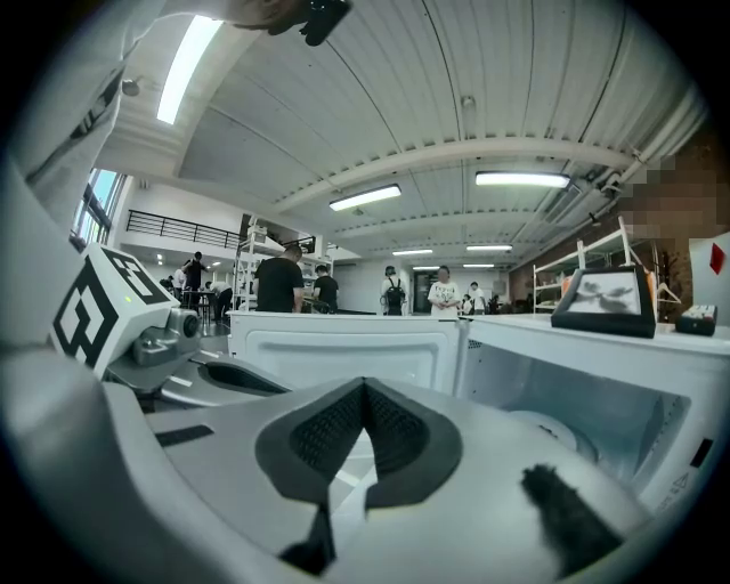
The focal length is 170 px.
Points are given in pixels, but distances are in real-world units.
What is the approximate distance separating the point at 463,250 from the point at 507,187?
211.7cm

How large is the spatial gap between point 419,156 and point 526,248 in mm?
3936

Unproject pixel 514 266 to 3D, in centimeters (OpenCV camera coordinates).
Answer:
(390.6, -66.0, 377.2)

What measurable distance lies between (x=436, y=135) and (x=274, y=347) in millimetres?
2337

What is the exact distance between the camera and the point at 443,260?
14.240 ft

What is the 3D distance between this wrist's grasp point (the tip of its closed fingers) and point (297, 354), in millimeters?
150

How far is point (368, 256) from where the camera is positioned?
4.262 m

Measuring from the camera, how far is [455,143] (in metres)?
1.469

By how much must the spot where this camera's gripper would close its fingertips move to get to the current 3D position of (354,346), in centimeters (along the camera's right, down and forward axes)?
(-1.2, 2.3, 12.5)

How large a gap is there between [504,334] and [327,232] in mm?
4264

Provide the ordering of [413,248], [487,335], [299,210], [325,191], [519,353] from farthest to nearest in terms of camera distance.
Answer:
[413,248] → [299,210] → [325,191] → [487,335] → [519,353]

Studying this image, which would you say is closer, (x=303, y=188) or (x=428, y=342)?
(x=428, y=342)

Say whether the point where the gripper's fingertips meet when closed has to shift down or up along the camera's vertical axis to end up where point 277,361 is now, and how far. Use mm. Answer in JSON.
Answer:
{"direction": "down", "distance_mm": 45}

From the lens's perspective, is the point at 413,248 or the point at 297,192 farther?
the point at 413,248

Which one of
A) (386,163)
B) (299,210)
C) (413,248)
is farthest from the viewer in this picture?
(413,248)

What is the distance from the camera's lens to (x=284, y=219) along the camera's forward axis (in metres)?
3.188

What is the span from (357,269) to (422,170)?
2.847m

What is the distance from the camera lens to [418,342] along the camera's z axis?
9.52 inches

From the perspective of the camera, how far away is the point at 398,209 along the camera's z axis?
3.094m

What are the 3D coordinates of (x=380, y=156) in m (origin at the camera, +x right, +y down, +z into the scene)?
(0.157, -1.712, 1.880)

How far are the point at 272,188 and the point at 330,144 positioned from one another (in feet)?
4.623

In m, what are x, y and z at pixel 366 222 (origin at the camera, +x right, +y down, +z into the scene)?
(-0.029, -1.507, 3.676)

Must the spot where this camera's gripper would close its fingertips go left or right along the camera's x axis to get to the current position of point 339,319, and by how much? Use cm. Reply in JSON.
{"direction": "left", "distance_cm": 3.1}

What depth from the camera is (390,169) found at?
189.1 centimetres

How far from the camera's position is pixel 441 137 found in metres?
1.453

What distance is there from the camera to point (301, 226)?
11.498ft

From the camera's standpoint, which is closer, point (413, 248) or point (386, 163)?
point (386, 163)
